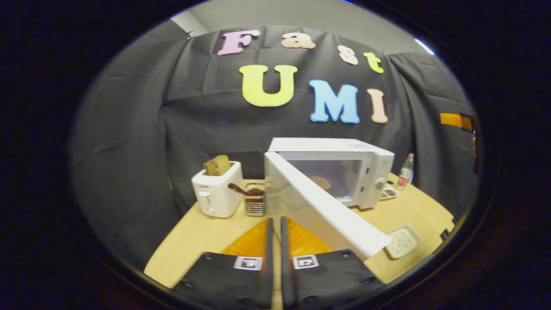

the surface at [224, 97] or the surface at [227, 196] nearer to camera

surface at [227, 196]

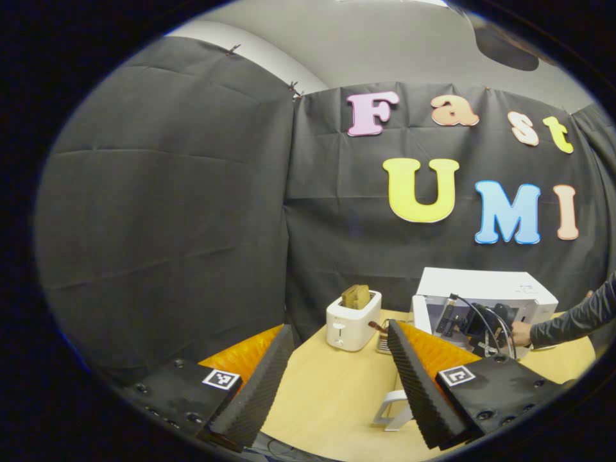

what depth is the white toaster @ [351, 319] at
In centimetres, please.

52.6

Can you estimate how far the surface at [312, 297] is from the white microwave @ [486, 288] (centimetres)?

81.3

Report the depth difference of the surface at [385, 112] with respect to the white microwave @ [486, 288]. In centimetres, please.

47.9

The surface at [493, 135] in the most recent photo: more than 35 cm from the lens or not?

Yes.

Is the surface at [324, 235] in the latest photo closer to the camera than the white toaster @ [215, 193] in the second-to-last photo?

No.

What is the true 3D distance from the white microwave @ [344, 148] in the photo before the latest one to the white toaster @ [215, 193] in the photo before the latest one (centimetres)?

45.6

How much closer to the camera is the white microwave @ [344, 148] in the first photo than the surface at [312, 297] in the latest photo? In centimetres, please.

59.6

